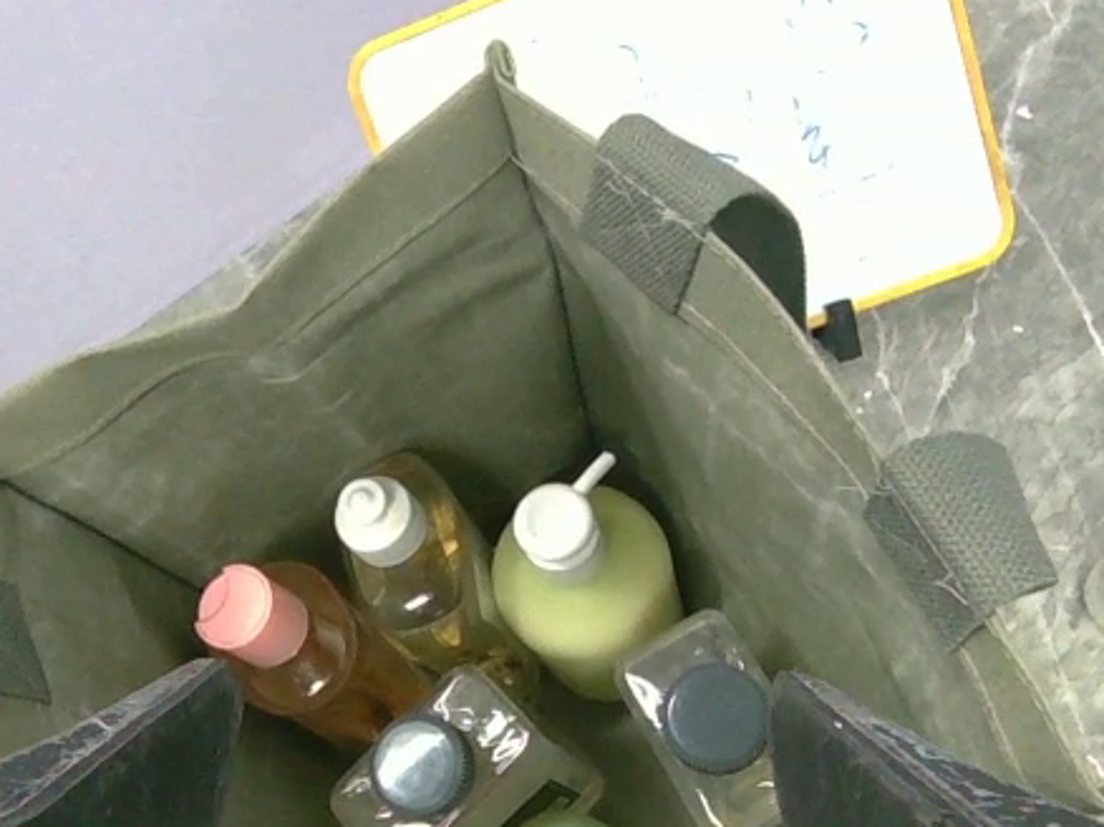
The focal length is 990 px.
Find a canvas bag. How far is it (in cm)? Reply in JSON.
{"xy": [520, 298], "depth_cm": 35.3}
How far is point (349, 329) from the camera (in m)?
0.314
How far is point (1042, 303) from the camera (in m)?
0.521
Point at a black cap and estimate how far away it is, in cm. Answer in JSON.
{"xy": [717, 714], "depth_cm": 31.7}
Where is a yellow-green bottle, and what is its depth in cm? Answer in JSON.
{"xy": [588, 593], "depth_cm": 39.3}
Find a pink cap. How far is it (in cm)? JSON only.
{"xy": [250, 618], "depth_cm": 34.6}
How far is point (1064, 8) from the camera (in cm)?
57.5
